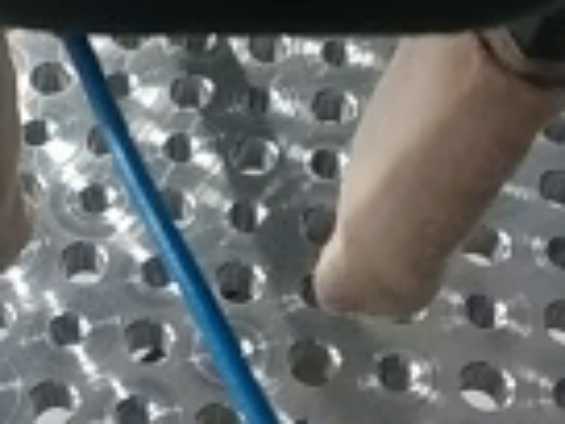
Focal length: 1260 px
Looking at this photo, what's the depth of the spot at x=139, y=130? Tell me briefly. The spot at x=139, y=130 sits 9.6 inches from the camera.
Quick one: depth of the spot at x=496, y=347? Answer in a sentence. Looking through the camera, the spot at x=496, y=347 is about 8.8 inches away.
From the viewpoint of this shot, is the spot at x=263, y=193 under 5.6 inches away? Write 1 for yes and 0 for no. 0
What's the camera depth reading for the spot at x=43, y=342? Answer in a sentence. Relative to the camera, the spot at x=43, y=342 sits at a depth of 8.6 inches.
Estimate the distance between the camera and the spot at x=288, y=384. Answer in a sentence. Along the camera's viewing axis, the spot at x=288, y=384 is 8.5 inches out.
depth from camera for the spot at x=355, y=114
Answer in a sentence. Measured from the camera, the spot at x=355, y=114 is 9.9 inches away.
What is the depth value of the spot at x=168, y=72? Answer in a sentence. In camera coordinates, the spot at x=168, y=72 has a depth of 10.0 inches.
